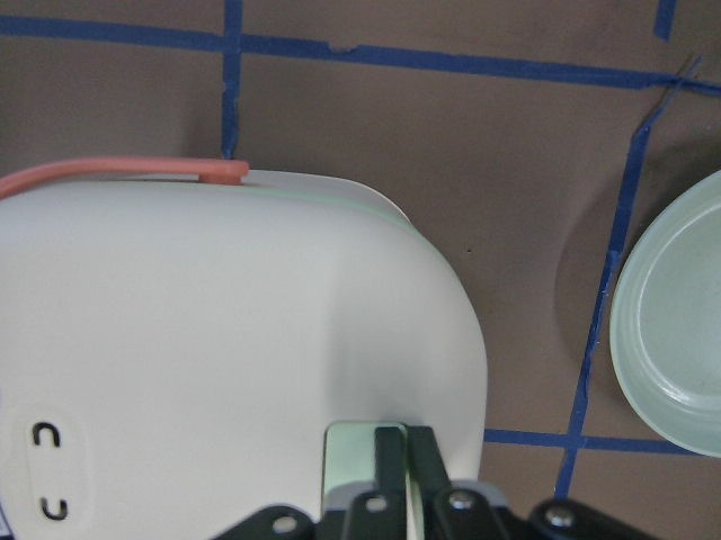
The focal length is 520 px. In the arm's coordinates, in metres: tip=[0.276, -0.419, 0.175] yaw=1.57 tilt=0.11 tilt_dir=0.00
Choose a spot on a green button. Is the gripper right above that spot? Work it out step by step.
Green button: at (350, 455)
Going straight down, the gripper lands at: (382, 305)
Gap right in the picture ~ -0.016 m
Gap up in the picture ~ 0.004 m
Picture right, in the arm's axes = (cos(yaw), sin(yaw)) = (cos(1.57), sin(1.57)) = (0.001, 1.000)
Picture up, in the arm's axes = (-sin(yaw), cos(yaw)) = (-1.000, 0.001)
Move = gap right * picture right + gap up * picture up = -0.016 * (0.001, 1.000) + 0.004 * (-1.000, 0.001) = (-0.004, -0.016) m
Goal = tip + move = (0.276, -0.419) + (-0.004, -0.016) = (0.272, -0.435) m
Length of the move = sqrt((-0.004)**2 + (-0.016)**2) = 0.016 m
Lined up (within 0.02 m)? 0.016 < 0.02, so yes
